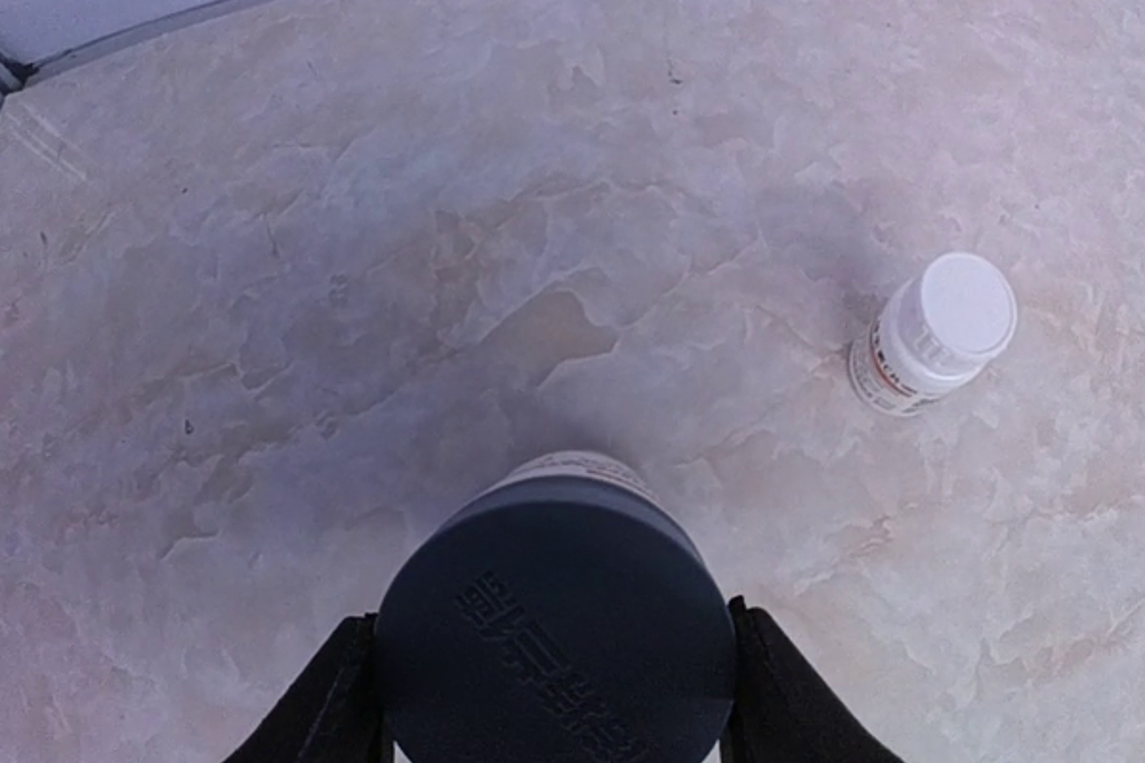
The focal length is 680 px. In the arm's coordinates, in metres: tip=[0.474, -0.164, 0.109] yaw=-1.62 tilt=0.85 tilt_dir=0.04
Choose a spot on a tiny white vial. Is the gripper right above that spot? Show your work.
Tiny white vial: at (947, 323)
Where the gripper would land: (552, 647)
Offset right in the image ≈ 0.094 m
Offset up in the image ≈ 0.063 m
Image right, in the arm's axes = (cos(yaw), sin(yaw)) = (cos(-1.62), sin(-1.62)) = (-0.049, -0.999)
Image up, in the arm's axes = (-sin(yaw), cos(yaw)) = (0.999, -0.049)
Move = offset right × image right + offset up × image up = 0.094 × (-0.049, -0.999) + 0.063 × (0.999, -0.049) = (0.058, -0.097) m
Goal = tip + move = (0.474, -0.164) + (0.058, -0.097) = (0.532, -0.261) m
Length of the move = √(0.058² + (-0.097)²) = 0.113 m
Lined up (within 0.02 m)? 0.113 ≥ 0.02, so no
